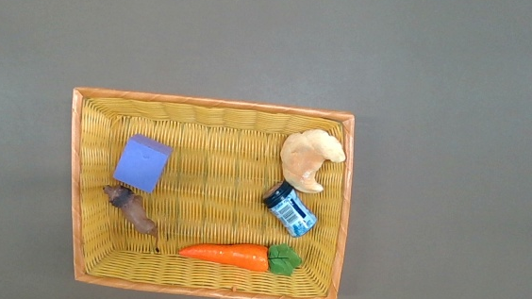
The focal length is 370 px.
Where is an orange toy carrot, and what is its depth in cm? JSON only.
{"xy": [245, 257], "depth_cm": 56.5}
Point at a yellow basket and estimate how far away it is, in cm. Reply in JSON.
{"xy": [226, 143], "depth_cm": 56.7}
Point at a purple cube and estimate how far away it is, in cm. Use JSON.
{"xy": [142, 160], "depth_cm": 51.2}
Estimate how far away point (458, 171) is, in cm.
57.4
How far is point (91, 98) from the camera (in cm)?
50.3
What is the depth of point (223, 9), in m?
0.545
